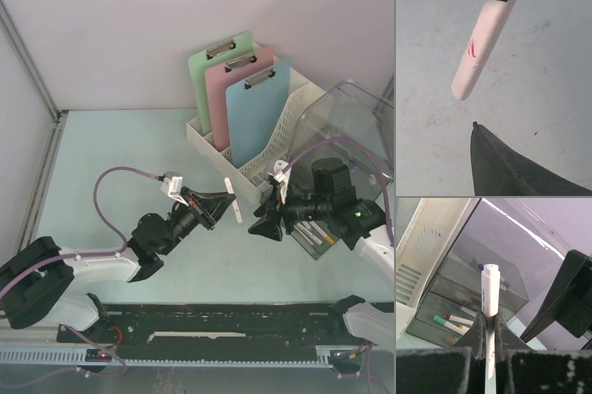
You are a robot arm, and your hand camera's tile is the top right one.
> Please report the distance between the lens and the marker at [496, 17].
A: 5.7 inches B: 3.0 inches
A: 5.7 inches
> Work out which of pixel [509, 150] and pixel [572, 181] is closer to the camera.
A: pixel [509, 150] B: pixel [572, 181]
A: pixel [509, 150]
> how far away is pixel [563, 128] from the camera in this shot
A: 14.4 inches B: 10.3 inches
A: 14.4 inches
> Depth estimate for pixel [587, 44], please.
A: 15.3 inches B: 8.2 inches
A: 15.3 inches
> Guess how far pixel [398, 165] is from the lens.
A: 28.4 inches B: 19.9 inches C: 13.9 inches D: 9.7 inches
C: 13.9 inches
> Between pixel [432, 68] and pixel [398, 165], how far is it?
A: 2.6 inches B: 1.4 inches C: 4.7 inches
C: 4.7 inches
